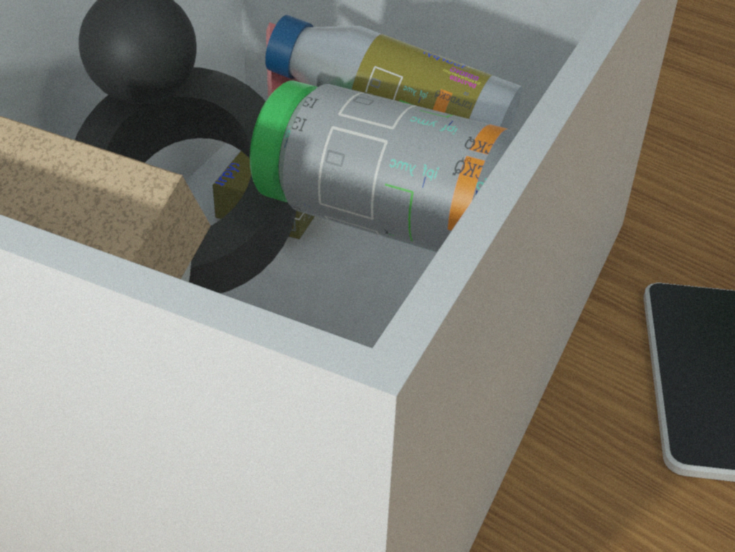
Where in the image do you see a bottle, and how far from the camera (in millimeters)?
(388,70), 492 millimeters

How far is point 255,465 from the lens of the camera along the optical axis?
1.056ft

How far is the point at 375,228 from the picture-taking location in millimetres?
455

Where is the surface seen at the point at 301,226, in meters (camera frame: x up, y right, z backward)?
(0.032, -0.043, -0.660)

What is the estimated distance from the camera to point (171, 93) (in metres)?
0.501

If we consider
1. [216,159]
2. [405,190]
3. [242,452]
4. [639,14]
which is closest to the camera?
[242,452]

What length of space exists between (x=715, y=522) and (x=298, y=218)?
12.07 inches

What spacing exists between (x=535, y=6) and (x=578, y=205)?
0.614 feet

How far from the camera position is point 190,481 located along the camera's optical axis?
0.346 meters

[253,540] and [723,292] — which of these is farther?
[723,292]

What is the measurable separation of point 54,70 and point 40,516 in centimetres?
24.9

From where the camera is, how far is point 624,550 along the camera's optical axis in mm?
495

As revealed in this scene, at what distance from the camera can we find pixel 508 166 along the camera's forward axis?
1.161 feet

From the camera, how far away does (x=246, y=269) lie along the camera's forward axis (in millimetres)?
524

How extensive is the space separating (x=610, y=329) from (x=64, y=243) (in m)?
0.385

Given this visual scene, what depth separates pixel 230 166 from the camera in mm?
675

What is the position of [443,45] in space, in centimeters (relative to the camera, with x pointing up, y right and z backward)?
(14.8, 4.9, -65.4)

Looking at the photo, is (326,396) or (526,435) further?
(526,435)
